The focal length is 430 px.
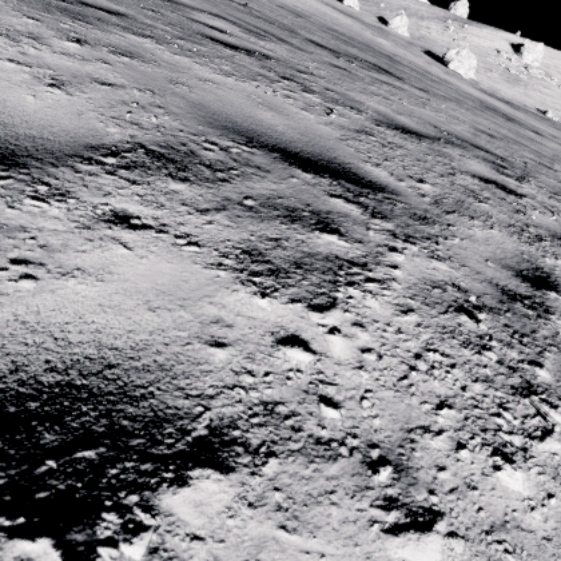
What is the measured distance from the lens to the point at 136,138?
193 cm

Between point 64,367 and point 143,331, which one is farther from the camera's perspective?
point 143,331

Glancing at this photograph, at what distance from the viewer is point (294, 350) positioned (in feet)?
4.04

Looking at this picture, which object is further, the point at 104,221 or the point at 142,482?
the point at 104,221

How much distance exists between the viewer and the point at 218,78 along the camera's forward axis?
10.6 ft

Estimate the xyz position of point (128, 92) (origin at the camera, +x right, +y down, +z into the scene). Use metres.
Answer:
(-0.78, -0.99, 2.29)

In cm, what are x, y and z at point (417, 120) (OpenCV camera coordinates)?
(179, -209, 528)

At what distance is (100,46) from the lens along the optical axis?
9.13 ft

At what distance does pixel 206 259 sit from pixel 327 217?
699mm

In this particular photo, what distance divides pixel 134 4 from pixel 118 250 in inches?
181

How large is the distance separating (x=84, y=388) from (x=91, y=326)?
0.18m

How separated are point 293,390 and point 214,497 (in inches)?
12.7

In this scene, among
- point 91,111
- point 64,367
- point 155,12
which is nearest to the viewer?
point 64,367

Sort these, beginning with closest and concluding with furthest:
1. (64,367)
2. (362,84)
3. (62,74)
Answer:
1. (64,367)
2. (62,74)
3. (362,84)

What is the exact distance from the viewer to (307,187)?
2108mm

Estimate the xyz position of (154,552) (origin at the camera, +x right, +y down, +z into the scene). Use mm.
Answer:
(-210, 462, 793)

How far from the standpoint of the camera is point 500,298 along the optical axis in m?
1.86

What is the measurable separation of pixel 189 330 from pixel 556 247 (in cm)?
283

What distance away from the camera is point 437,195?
112 inches

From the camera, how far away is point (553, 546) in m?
0.98

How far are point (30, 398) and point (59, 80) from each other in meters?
1.79

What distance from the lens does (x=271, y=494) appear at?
91 centimetres

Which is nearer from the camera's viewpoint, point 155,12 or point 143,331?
point 143,331
